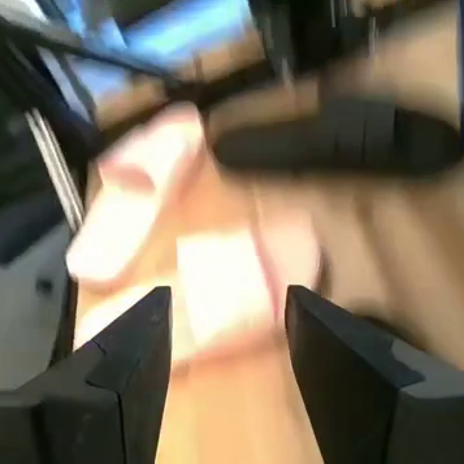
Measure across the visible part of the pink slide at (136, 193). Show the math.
Real span ≈ 9.3 cm
Opposite edges: (99, 169), (161, 210)
Apparent span = sqrt((161 - 99)^2 + (210 - 169)^2) = 74 px
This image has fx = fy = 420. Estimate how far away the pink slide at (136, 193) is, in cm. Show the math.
Depth = focal length * real span / apparent span = 420 * 9.3 / 74 = 52.8 cm
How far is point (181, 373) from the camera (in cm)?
37.9
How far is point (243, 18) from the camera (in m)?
0.66
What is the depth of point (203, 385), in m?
0.36
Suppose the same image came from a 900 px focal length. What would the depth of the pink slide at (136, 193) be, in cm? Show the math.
Depth = focal length * real span / apparent span = 900 * 9.3 / 74 = 113.1 cm
